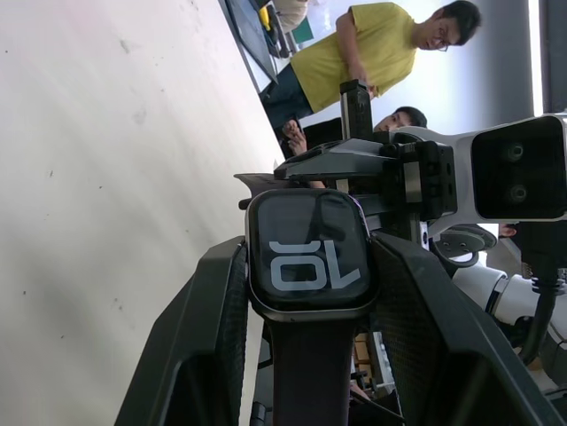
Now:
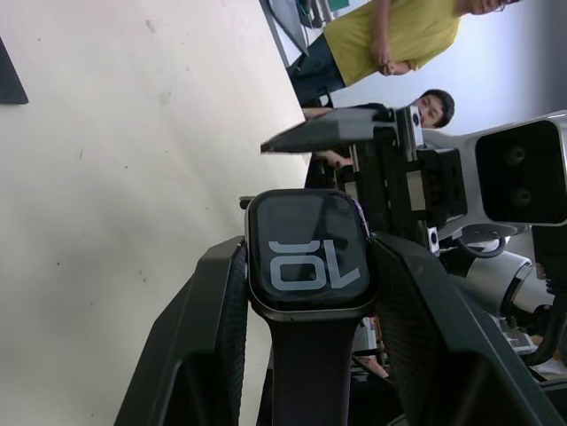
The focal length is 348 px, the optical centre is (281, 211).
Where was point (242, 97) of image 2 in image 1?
[217, 120]
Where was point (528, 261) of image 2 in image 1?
[504, 274]
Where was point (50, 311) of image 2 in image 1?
[15, 348]
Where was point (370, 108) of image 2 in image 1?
moved
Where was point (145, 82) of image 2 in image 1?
[120, 101]
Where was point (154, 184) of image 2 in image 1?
[131, 205]
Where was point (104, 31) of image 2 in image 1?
[76, 48]
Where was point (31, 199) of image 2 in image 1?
out of view
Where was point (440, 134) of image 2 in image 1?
moved
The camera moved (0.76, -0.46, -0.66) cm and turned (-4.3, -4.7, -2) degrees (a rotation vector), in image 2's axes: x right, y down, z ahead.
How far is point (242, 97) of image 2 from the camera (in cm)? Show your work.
Same point in image 1: (217, 120)
Lens distortion: small
Corrected for the turn = (217, 120) rotated by (4.3, 4.7, 2) degrees = (249, 91)
Parallax in x = 249 - 242 = 7 px, too small to triangulate
Estimated depth ≈ 38.0 cm
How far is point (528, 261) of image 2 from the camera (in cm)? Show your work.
Same point in image 1: (504, 274)
Lens distortion: small
Corrected for the turn = (504, 274) rotated by (4.3, 4.7, 2) degrees = (542, 259)
Parallax in x = 542 - 528 = 14 px
Pixels from centre = 542 - 281 = 261 px
Depth = (focal length * move right - pixels from centre * move ahead) / parallax = (348 * 0.76 - 261 * (-0.66)) / 14 = (264.48 - (-172.26)) / 14 = 436.74 / 14 = 31.2 cm
